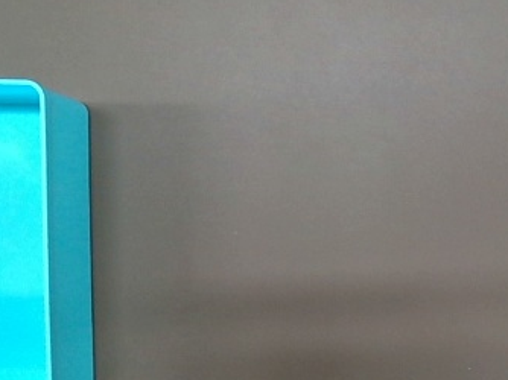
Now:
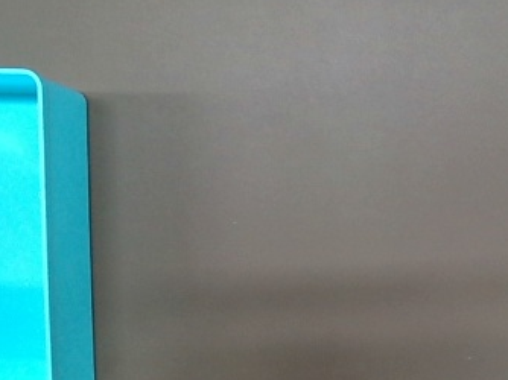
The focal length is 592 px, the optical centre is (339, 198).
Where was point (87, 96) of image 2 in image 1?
[89, 107]
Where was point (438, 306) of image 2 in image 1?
[438, 315]
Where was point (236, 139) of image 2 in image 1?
[237, 149]
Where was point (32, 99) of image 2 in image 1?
[34, 109]
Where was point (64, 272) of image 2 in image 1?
[65, 282]
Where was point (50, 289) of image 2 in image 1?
[52, 299]
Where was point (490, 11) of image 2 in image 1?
[488, 23]
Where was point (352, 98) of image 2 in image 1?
[352, 108]
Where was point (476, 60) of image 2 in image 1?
[475, 71]
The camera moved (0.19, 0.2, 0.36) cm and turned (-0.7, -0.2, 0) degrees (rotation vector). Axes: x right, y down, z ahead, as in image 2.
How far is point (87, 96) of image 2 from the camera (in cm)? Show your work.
Match in image 1: (89, 107)
Lens distortion: small
Without the rotation = (89, 107) rotated by (0.7, 0.2, 0) degrees = (91, 100)
Parallax in x = 91 - 87 = 4 px, too small to triangulate
Estimated depth: about 56.8 cm
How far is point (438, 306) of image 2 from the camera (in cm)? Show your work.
Match in image 1: (438, 315)
Lens distortion: small
Without the rotation = (438, 315) rotated by (0.7, 0.2, 0) degrees = (440, 308)
Parallax in x = 440 - 438 = 2 px, too small to triangulate
Estimated depth: about 58.4 cm
